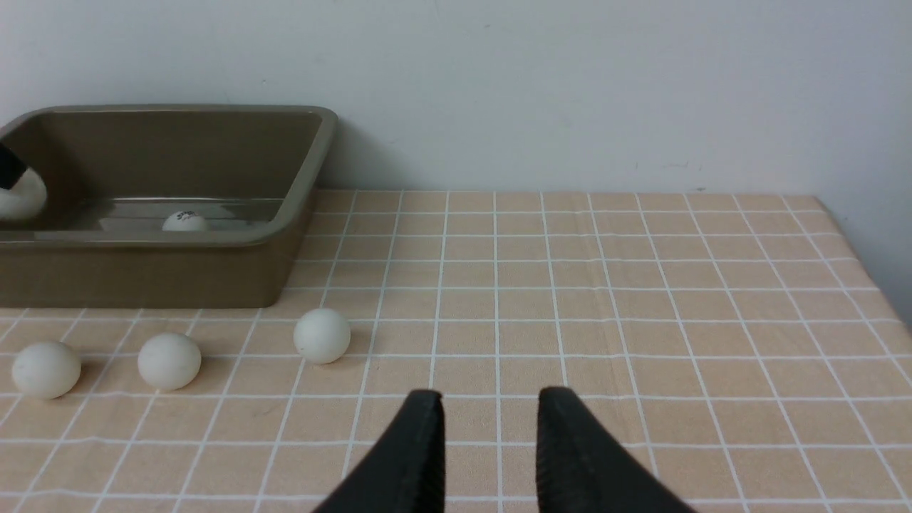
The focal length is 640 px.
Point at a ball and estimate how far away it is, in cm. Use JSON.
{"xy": [321, 328], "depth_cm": 46.2}
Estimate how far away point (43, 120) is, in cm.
62.1
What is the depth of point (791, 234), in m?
0.610
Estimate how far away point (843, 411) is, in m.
0.441
